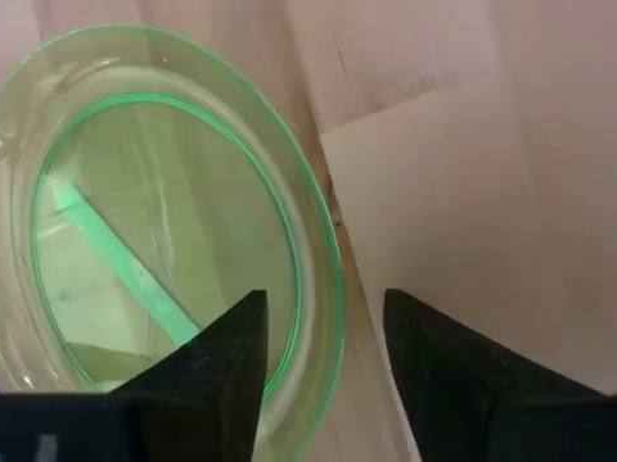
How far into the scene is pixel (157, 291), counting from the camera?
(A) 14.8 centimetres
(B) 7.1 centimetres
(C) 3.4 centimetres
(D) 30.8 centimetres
A
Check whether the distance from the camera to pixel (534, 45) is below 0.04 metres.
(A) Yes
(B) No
B
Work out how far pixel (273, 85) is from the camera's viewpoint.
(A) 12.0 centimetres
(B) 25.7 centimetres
A
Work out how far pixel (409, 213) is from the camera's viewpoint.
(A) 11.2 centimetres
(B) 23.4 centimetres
A
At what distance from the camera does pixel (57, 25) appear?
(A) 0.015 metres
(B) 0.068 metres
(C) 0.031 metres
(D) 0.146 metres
D
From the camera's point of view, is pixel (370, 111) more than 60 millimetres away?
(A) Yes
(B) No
A
